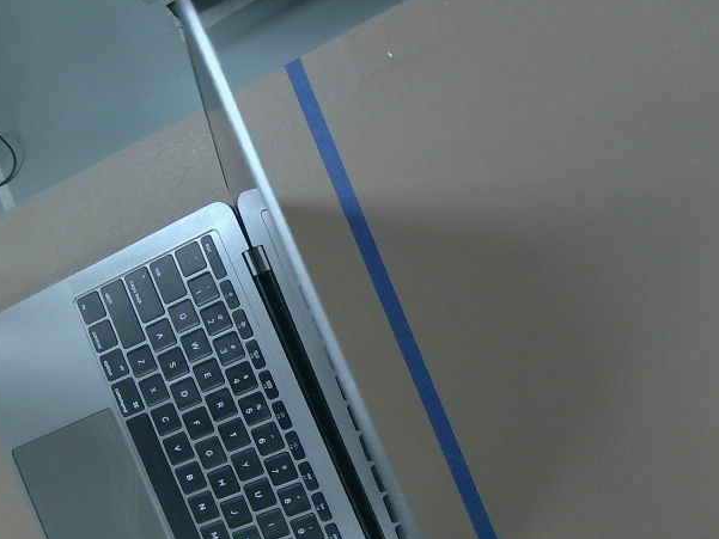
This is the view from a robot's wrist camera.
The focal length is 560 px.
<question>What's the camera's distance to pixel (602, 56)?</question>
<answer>11.2in</answer>
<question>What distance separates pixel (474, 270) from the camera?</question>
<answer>12.1in</answer>
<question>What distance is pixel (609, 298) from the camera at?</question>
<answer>11.5in</answer>
